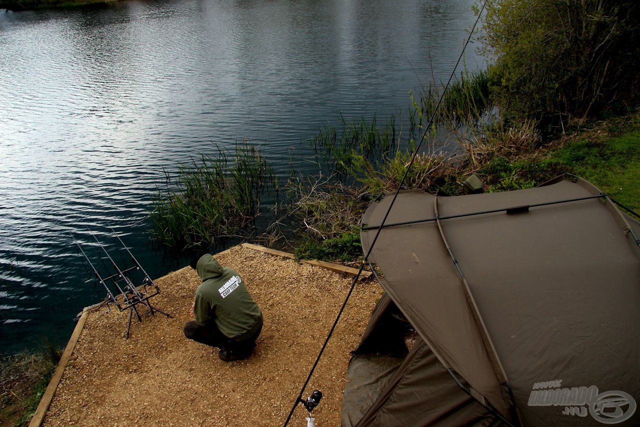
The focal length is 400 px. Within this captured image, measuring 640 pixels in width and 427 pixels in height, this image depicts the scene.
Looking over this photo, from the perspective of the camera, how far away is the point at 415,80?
2088cm

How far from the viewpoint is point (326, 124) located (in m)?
17.3

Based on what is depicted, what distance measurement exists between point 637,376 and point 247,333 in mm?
4506

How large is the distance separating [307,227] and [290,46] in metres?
22.1

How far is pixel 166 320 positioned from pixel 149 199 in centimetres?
697

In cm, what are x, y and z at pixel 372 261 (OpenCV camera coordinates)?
(57, 52, 436)

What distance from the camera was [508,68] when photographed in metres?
13.5

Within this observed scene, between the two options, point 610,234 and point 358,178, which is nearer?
point 610,234

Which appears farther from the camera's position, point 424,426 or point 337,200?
point 337,200

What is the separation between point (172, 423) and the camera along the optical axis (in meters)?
5.27

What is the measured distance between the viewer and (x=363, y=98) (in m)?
19.4

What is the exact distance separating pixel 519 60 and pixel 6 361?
50.7 feet

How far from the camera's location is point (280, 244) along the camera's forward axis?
34.9ft

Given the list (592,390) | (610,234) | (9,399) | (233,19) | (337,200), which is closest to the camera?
(592,390)

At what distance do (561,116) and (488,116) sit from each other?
8.78 feet

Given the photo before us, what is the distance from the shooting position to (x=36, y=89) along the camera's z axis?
2328 cm

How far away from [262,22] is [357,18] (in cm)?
859

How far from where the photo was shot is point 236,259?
356 inches

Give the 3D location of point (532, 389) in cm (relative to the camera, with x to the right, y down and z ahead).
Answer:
(165, 136, 311)

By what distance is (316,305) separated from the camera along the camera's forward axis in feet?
23.6

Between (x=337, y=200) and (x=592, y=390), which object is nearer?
(x=592, y=390)

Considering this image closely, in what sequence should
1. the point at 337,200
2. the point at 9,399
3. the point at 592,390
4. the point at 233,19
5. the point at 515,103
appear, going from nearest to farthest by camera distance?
the point at 592,390 < the point at 9,399 < the point at 337,200 < the point at 515,103 < the point at 233,19

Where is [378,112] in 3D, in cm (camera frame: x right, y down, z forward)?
(262, -450, 1791)
